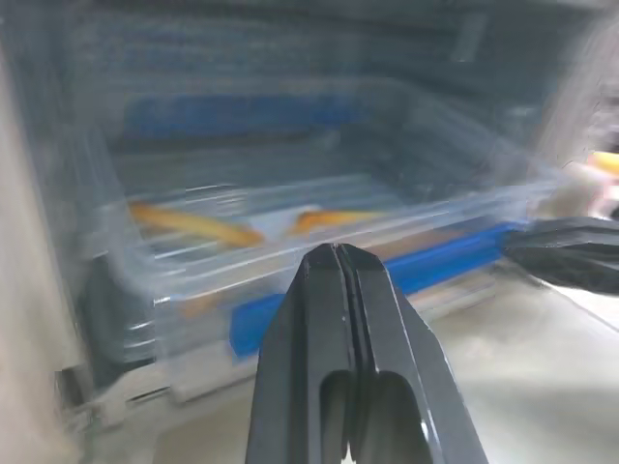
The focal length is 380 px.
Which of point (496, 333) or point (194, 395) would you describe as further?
point (496, 333)

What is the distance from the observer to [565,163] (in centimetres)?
22.2

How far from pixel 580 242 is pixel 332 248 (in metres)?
0.152

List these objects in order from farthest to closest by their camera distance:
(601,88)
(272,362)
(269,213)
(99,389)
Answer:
(269,213) → (601,88) → (99,389) → (272,362)

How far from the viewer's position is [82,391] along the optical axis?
0.143 m

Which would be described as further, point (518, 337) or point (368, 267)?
point (518, 337)

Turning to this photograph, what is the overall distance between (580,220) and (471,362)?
0.101 meters

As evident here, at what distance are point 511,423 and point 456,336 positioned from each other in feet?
0.191

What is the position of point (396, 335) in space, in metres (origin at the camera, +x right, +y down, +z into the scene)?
(0.015, 0.018, 0.065)

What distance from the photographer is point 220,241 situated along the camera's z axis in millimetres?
240

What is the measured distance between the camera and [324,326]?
6.6 cm

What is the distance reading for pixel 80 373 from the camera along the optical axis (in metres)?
0.143

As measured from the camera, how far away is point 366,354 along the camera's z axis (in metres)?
0.062

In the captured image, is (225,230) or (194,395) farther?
(225,230)

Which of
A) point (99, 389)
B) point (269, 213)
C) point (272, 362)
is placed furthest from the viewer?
point (269, 213)

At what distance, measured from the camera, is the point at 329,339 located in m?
0.064

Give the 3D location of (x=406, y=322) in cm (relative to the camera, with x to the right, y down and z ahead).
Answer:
(1.7, 1.6, 6.8)

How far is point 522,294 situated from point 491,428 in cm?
13.5

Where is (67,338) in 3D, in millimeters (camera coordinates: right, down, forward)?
(-87, 38, 136)

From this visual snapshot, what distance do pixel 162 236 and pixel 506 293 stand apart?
25.5 centimetres

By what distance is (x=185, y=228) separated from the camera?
0.806 feet

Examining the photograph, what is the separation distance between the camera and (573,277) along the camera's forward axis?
186 mm

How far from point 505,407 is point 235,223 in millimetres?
195
